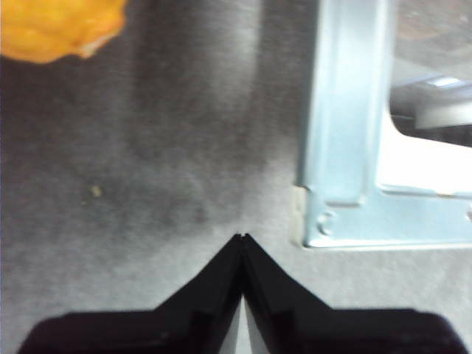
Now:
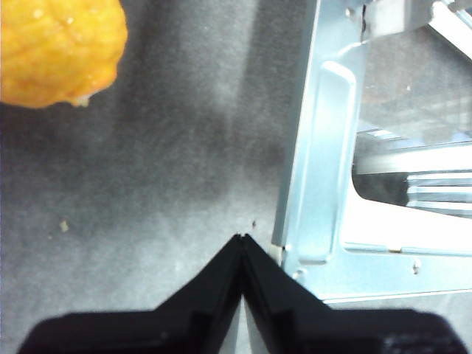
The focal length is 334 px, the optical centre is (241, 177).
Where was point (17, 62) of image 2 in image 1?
[14, 6]
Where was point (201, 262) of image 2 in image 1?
[241, 225]
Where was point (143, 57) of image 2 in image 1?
[156, 7]
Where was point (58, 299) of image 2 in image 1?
[99, 264]
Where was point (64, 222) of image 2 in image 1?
[96, 187]
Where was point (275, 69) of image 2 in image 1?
[303, 8]
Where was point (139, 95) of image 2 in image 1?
[156, 49]
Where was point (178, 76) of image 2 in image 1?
[195, 25]
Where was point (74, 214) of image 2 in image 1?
[105, 178]
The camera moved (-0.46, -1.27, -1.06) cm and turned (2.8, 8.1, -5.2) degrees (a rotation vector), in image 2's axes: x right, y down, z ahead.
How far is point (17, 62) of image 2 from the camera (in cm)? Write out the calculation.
In image 1: (14, 6)
Lens distortion: small
Without the rotation = (14, 6) rotated by (-2.8, -8.1, 5.2) degrees = (-37, -15)
Disparity in y = -15 - 62 = -77 px
Pixels from centre = -15 - 177 = -192 px
Depth = (focal length · move down - pixels from centre · move ahead) / disparity = (334 · (-1.27) - (-192) · (-1.06)) / (-77) = (-424.18 - 203.52) / (-77) = -627.7 / (-77) = 8.2 cm
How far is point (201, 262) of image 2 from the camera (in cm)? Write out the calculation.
In image 1: (241, 225)
Lens distortion: small
Without the rotation = (241, 225) rotated by (-2.8, -8.1, 5.2) degrees = (188, 240)
Disparity in y = 240 - 262 = -22 px
Pixels from centre = 240 - 177 = 63 px
Depth = (focal length · move down - pixels from centre · move ahead) / disparity = (334 · (-1.27) - 63 · (-1.06)) / (-22) = (-424.18 - (-66.78)) / (-22) = -357.4 / (-22) = 16.2 cm
